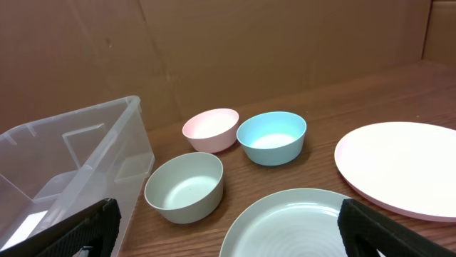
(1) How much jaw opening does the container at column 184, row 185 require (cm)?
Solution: About 11.6 cm
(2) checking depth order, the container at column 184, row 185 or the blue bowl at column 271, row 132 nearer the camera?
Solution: The container
